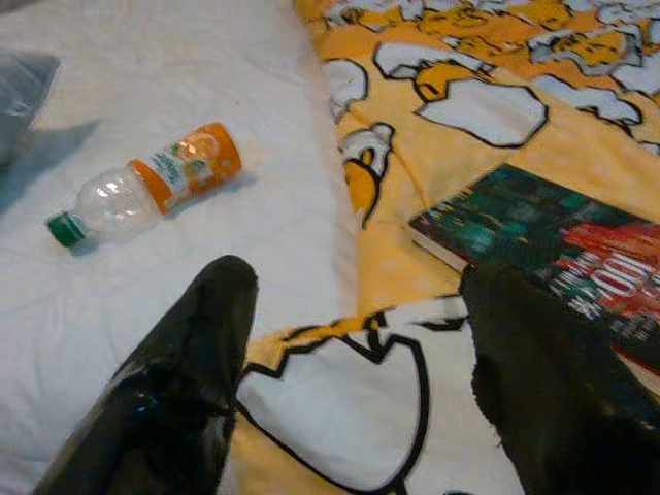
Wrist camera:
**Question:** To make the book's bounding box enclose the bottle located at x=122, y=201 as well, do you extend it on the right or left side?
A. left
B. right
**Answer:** A.

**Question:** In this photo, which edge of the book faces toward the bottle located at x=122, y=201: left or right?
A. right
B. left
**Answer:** B.

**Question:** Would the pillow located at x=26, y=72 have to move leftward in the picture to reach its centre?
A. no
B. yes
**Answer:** A.

